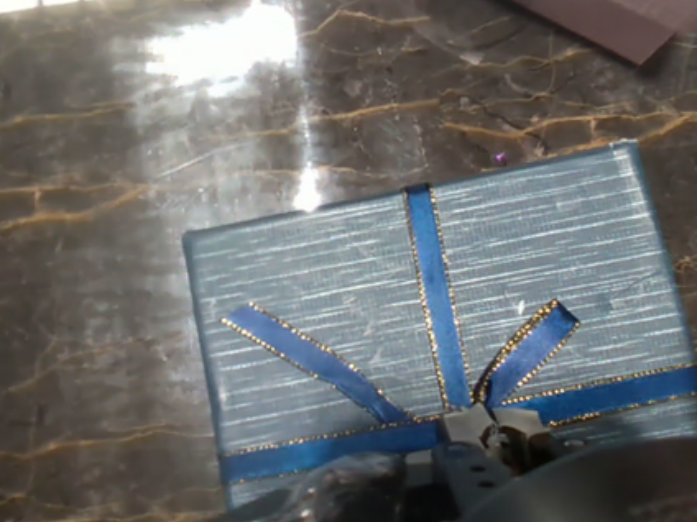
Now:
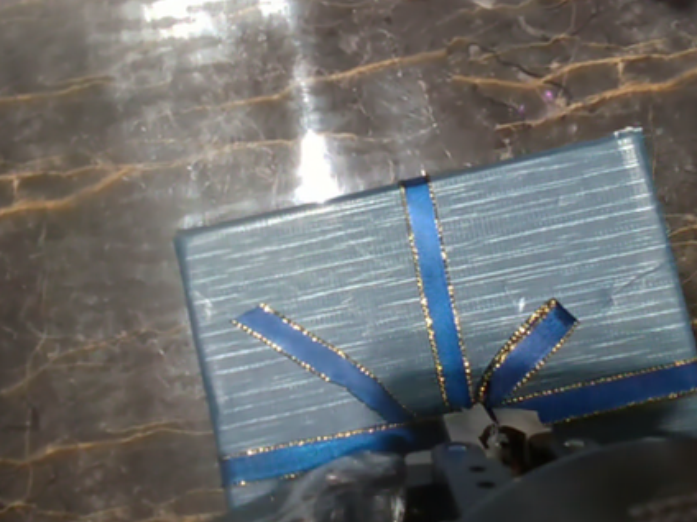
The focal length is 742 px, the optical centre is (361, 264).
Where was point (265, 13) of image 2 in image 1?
[279, 57]
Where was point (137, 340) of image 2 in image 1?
[142, 346]
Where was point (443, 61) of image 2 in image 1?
[436, 109]
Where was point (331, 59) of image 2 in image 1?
[336, 101]
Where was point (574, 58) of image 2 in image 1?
[552, 114]
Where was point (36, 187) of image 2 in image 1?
[57, 200]
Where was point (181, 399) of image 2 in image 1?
[180, 403]
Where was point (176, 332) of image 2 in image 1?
[179, 340]
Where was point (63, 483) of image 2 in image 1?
[63, 478]
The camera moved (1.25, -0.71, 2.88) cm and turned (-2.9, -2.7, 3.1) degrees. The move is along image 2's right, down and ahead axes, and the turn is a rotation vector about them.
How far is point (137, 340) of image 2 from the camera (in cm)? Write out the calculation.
Match in image 1: (142, 346)
Lens distortion: small
Corrected for the turn = (142, 346) rotated by (2.9, 2.7, -3.1) degrees = (184, 318)
Shift in x = 184 - 137 = 47 px
Pixels from centre = 184 - 361 = -177 px
Depth = (focal length * move right - pixels from centre * move ahead) / shift = (742 * 1.25 - (-177) * 2.88) / 47 = (927.5 - (-509.76)) / 47 = 1437.26 / 47 = 30.6 cm
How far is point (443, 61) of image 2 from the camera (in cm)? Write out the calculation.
Match in image 1: (436, 109)
Lens distortion: small
Corrected for the turn = (436, 109) rotated by (2.9, 2.7, -3.1) degrees = (463, 63)
Shift in x = 463 - 443 = 20 px
Pixels from centre = 463 - 361 = 102 px
Depth = (focal length * move right - pixels from centre * move ahead) / shift = (742 * 1.25 - 102 * 2.88) / 20 = (927.5 - 293.76) / 20 = 633.74 / 20 = 31.7 cm
